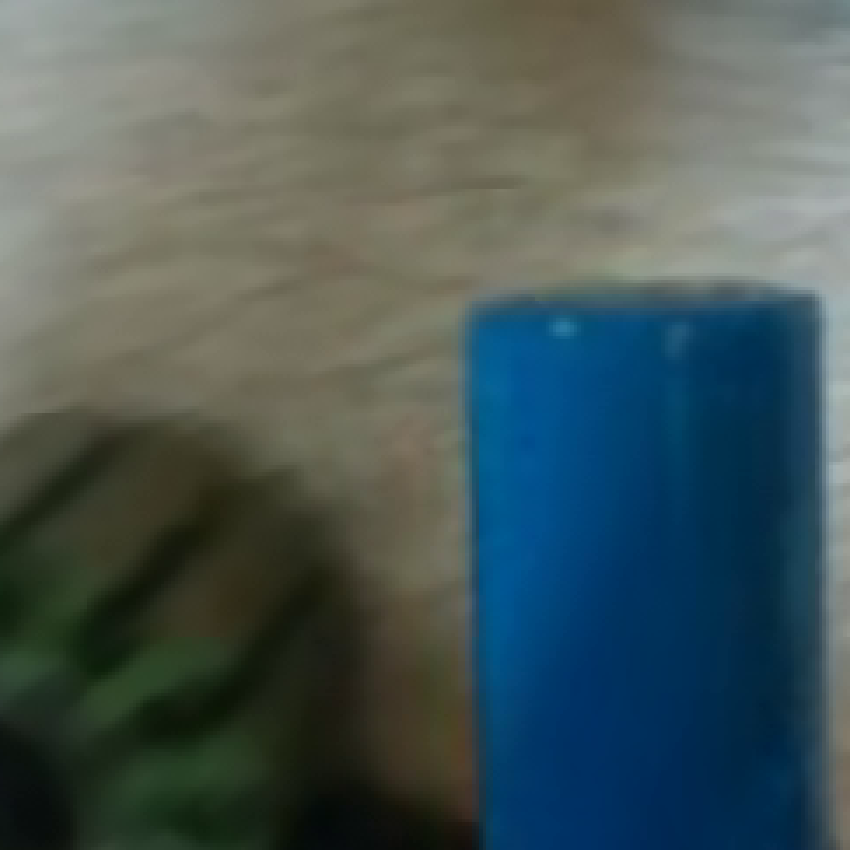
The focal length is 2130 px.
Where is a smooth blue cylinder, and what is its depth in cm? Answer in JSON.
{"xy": [648, 418], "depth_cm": 8.4}
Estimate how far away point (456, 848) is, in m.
0.195
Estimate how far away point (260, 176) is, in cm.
18.1
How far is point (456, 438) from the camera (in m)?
0.188
